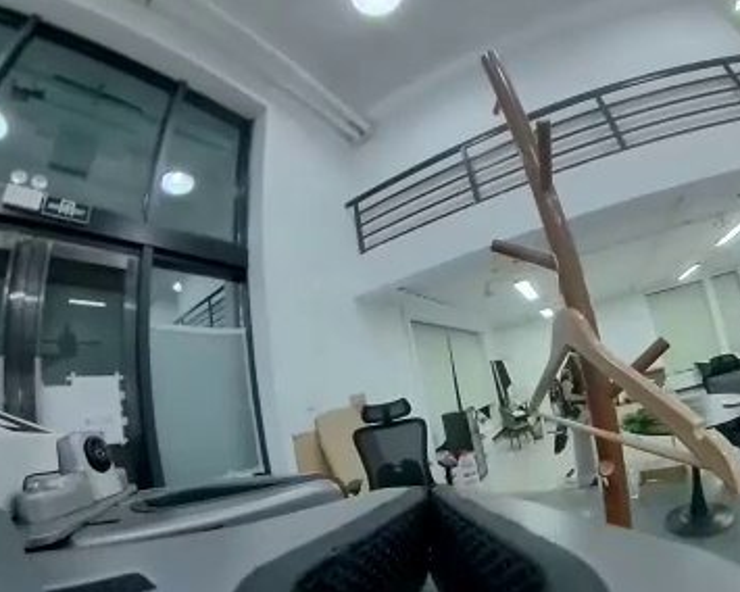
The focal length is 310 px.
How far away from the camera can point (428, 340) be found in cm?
568.5

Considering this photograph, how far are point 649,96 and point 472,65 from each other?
2.425m

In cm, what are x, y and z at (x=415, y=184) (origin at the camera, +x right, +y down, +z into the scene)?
(56.4, -145.9, 400.0)

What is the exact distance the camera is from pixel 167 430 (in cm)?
230.1

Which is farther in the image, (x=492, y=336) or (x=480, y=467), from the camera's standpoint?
(x=492, y=336)

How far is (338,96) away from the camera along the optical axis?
4.445 meters

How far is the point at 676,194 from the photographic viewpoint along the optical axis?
2.168m

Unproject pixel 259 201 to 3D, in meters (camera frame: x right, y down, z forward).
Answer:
(-1.229, -1.048, 3.460)

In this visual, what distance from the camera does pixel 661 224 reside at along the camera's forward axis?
2769mm

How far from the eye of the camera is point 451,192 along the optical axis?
3.797 meters

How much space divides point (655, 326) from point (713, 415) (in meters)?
5.656

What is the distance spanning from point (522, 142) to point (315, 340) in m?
3.201

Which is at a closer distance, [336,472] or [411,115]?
[336,472]

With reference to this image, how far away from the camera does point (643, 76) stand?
234.9 cm

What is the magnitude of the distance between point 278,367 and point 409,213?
7.992ft

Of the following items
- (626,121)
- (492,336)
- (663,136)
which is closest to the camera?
(663,136)

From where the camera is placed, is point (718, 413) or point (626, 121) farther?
point (626, 121)

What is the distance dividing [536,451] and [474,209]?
475.2 cm

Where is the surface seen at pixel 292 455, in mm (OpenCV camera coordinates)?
(-756, 1454, 2722)

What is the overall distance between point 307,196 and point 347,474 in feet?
10.653

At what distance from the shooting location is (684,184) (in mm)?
1991

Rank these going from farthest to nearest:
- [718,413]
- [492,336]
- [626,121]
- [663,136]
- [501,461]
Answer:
[492,336]
[501,461]
[626,121]
[663,136]
[718,413]

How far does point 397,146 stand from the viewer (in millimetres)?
4454
